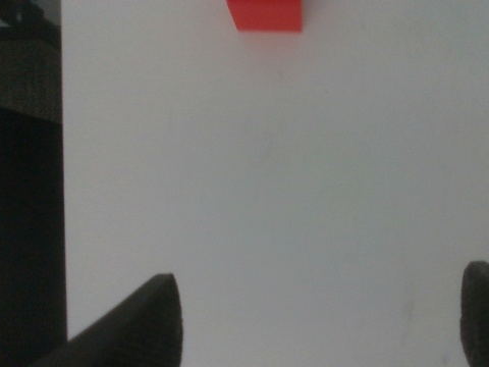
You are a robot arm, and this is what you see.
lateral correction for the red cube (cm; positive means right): -3.9
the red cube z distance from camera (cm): 32.4
